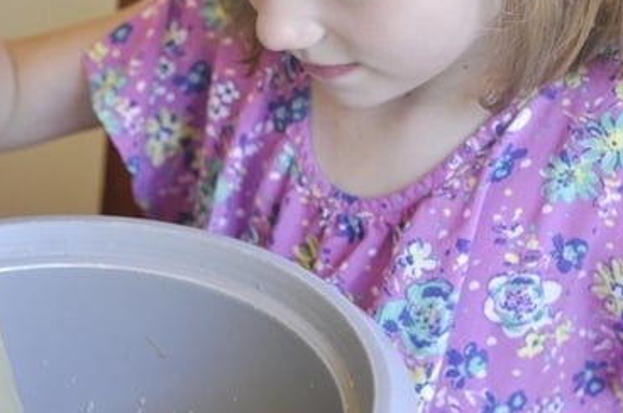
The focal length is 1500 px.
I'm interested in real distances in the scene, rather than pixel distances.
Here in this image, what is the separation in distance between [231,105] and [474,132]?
0.19m

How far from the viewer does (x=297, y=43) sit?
84 centimetres

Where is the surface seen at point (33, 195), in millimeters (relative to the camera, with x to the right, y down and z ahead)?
(-332, -13, 1777)

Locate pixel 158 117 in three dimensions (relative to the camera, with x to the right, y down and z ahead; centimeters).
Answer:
(-11, -6, 108)

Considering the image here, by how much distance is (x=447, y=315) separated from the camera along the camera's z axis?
0.92m

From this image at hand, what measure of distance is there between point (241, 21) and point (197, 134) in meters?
0.10

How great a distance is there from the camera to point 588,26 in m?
0.88

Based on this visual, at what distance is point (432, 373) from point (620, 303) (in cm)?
12

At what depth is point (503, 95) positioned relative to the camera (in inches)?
35.8

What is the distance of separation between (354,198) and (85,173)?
2.69 feet

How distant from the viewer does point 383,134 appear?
3.16 feet

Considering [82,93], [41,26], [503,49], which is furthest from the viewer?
[41,26]

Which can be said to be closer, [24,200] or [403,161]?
[403,161]

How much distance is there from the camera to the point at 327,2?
32.9 inches

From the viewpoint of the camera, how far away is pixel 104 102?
108 centimetres

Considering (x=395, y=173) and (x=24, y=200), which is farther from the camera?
(x=24, y=200)

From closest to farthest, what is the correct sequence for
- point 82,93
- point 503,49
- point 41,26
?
point 503,49, point 82,93, point 41,26

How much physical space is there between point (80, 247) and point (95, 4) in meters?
0.83

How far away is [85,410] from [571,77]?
351 millimetres

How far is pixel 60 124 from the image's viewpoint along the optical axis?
1.13m

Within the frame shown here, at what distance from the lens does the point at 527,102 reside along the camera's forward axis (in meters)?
0.91

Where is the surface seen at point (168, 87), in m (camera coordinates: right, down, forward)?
(-0.10, -0.09, 1.07)
